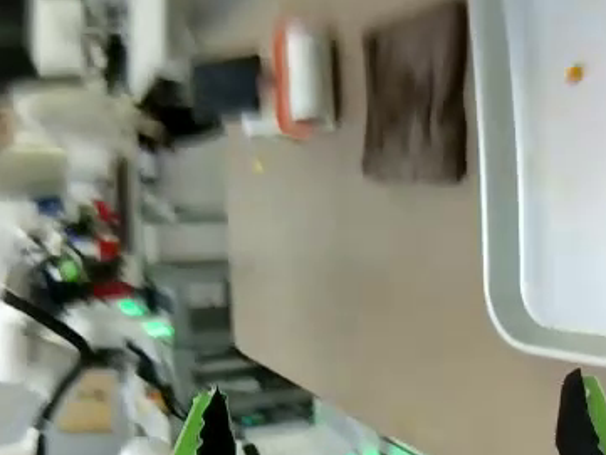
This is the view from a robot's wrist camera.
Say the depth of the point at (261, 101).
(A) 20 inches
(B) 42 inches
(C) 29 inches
C
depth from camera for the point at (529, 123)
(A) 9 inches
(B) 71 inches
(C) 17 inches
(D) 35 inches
C
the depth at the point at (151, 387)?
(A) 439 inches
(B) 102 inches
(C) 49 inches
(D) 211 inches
B
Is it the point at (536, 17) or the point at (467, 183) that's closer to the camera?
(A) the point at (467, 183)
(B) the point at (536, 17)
B
